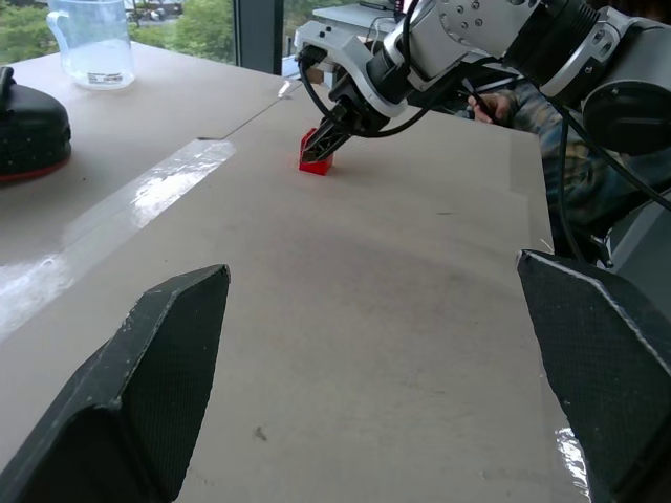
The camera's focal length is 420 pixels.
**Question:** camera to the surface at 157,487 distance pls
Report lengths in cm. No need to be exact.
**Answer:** 6 cm.

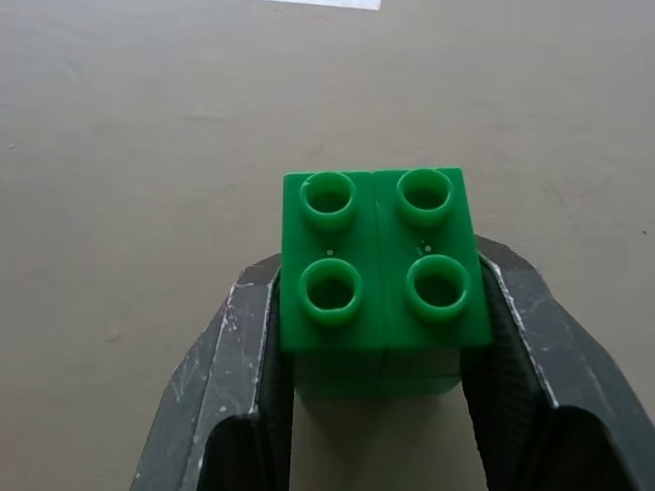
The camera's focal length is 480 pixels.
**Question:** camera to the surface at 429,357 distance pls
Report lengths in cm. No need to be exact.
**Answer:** 7 cm.

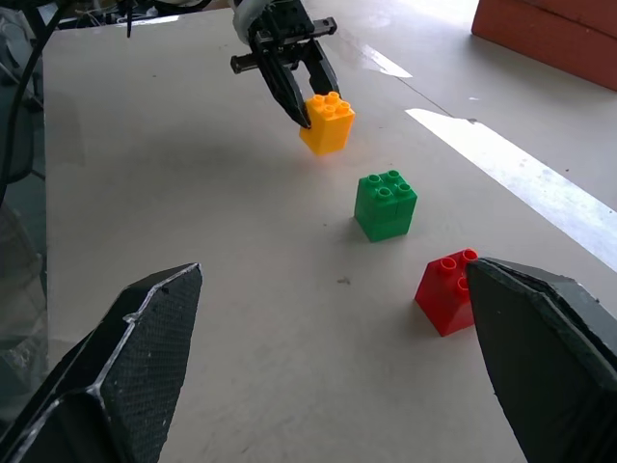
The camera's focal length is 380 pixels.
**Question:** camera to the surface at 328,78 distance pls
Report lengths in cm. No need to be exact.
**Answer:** 33 cm.

